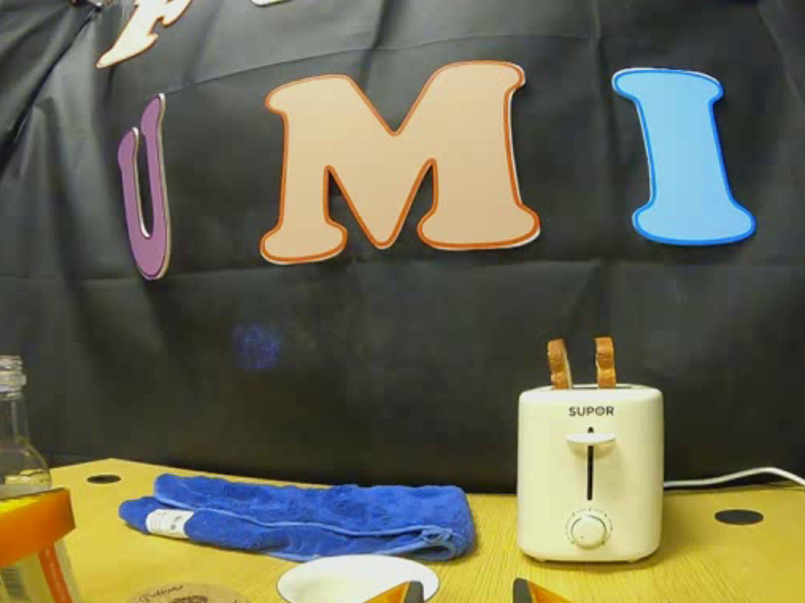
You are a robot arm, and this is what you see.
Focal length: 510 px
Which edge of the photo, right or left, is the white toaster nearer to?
Right
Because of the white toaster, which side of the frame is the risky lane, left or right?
Right
